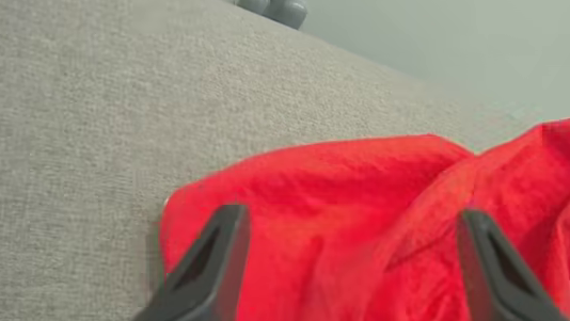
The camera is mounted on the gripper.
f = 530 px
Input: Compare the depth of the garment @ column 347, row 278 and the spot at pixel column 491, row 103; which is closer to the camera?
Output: the garment @ column 347, row 278
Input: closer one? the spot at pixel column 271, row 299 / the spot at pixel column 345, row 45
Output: the spot at pixel column 271, row 299
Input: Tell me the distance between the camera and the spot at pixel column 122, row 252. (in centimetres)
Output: roughly 21.1 cm
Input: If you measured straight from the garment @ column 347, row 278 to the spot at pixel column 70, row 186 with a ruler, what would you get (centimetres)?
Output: roughly 12.3 cm
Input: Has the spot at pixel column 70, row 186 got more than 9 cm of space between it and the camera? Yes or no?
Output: yes
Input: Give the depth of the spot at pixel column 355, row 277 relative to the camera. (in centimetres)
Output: roughly 23.0 cm
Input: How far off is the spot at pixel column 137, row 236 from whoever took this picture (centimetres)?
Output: roughly 21.9 cm
